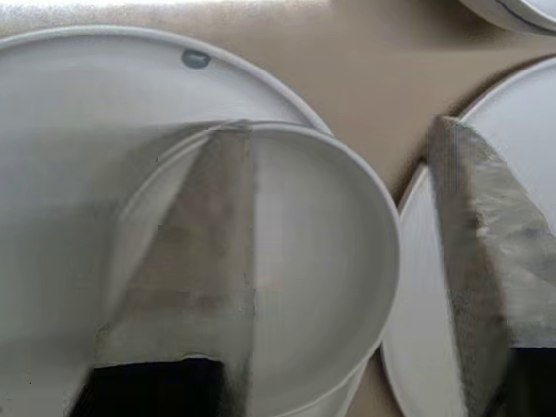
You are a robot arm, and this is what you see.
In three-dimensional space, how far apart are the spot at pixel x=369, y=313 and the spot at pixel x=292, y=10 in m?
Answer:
0.133 m
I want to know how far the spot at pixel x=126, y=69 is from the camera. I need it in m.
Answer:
0.254 m
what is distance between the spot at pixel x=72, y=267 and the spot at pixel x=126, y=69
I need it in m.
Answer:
0.084 m
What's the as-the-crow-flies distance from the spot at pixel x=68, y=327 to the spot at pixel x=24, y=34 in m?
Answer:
0.119 m
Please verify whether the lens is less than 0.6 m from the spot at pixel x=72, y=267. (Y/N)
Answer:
Y
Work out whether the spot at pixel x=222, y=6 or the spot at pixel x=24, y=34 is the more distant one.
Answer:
the spot at pixel x=222, y=6
